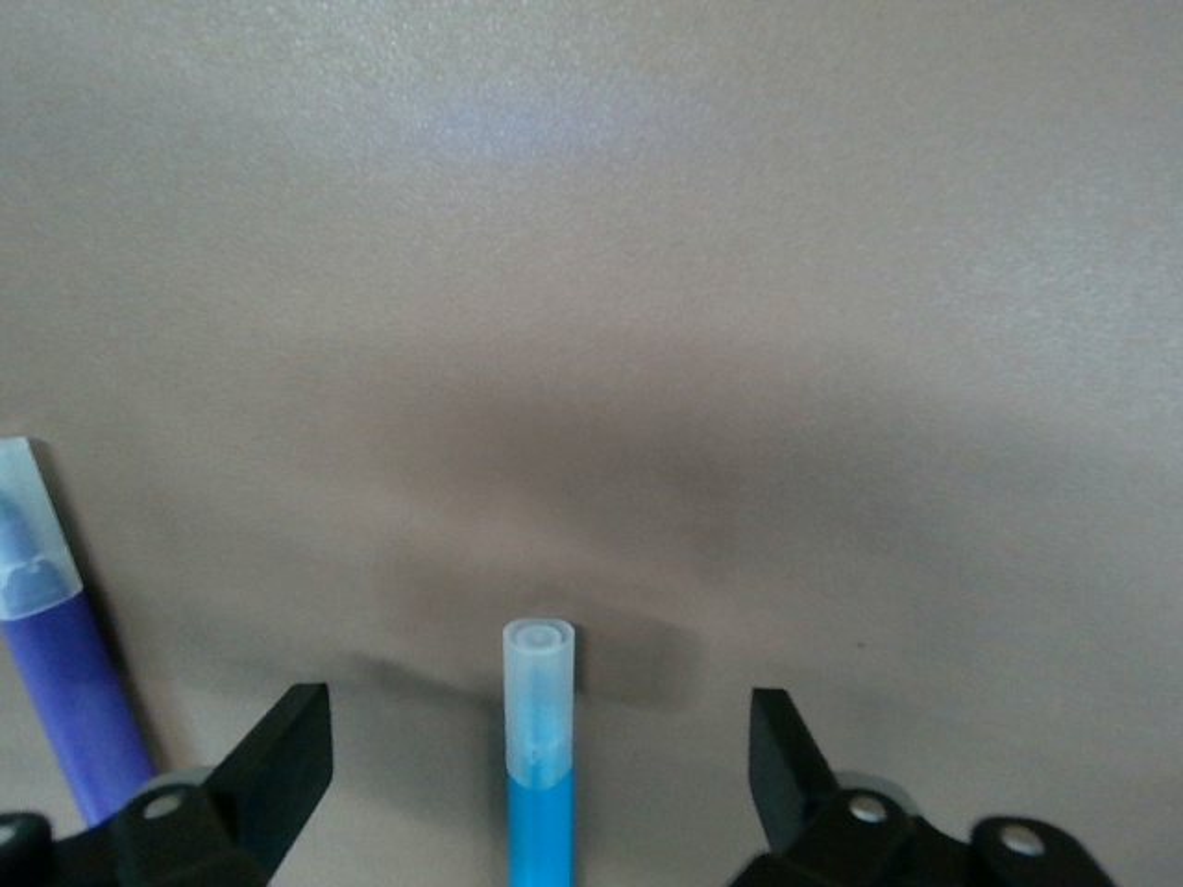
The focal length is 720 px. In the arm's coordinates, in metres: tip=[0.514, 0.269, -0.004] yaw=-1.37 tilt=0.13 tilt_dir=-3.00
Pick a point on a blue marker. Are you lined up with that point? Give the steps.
Blue marker: at (538, 749)
Going straight down, the gripper lands at: (548, 706)
Error right in the image ≈ -0.001 m
Error up in the image ≈ -0.007 m
Image right, in the arm's axes = (cos(yaw), sin(yaw)) = (cos(-1.37), sin(-1.37)) = (0.199, -0.980)
Image up, in the arm's axes = (-sin(yaw), cos(yaw)) = (0.980, 0.199)
Move = error right * image right + error up * image up = -0.001 * (0.199, -0.980) + (-0.007) * (0.980, 0.199) = (-0.007, 0.000) m
New position = tip + move = (0.514, 0.269) + (-0.007, 0.000) = (0.507, 0.269) m
Distance to move = sqrt((-0.007)^2 + 0.000^2) = 0.007 m
Lined up (within 0.02 m)? 0.007 < 0.02, so yes
